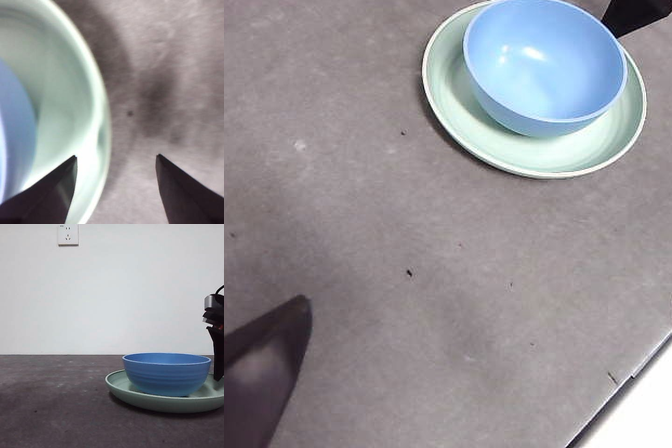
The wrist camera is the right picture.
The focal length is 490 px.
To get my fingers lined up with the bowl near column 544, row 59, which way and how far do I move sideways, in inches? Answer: right: 1.7 in
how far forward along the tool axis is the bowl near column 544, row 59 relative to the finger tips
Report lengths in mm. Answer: 367 mm
